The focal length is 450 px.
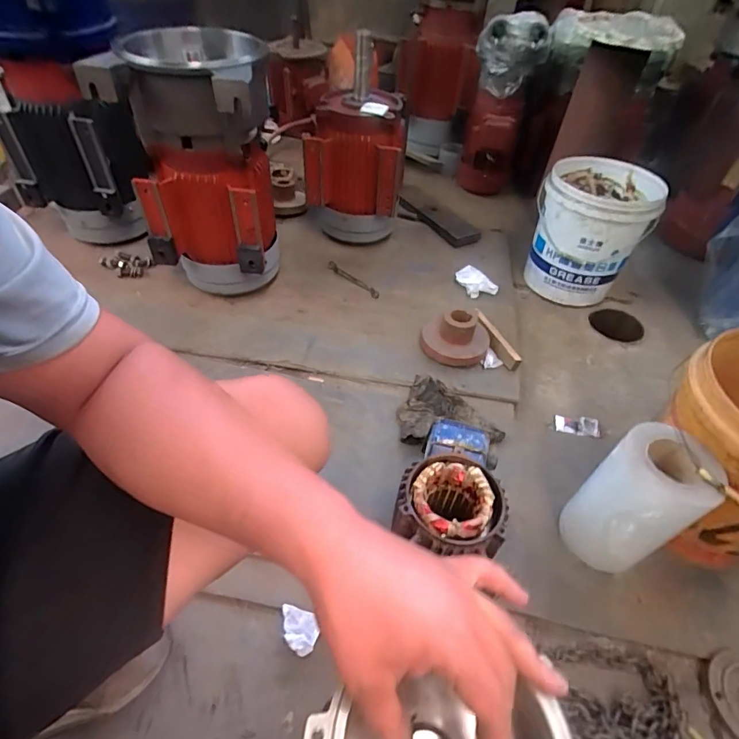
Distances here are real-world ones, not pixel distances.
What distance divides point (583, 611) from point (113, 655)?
2.248ft

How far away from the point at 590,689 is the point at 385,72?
258.8 cm

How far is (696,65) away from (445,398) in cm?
209.1

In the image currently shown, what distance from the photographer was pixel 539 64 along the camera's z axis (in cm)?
129.1

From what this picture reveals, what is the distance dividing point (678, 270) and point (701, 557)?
89.6 cm

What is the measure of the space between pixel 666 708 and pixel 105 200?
5.290 feet

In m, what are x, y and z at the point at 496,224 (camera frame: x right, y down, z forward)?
(0.434, -0.497, 1.540)

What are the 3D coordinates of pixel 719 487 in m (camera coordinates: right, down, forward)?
(0.474, 0.160, 0.610)

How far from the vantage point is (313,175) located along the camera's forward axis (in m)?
1.367

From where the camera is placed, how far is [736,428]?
615mm

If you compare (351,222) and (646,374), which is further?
(351,222)

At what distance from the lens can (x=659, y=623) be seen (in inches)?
29.02

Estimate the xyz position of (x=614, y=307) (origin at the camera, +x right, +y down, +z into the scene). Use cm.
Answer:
(70.1, -17.9, 128.9)

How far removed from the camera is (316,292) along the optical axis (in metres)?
1.266

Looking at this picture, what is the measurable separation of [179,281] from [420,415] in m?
0.799

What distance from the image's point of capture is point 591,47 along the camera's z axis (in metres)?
1.141

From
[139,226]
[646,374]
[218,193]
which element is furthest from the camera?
[139,226]

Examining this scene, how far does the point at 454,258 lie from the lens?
1.363 metres

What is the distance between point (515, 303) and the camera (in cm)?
125.6

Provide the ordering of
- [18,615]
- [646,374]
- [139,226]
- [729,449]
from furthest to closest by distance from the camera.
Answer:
[139,226], [646,374], [729,449], [18,615]

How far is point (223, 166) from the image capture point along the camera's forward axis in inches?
38.28

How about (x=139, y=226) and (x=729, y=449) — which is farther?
(x=139, y=226)

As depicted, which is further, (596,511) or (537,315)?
(537,315)
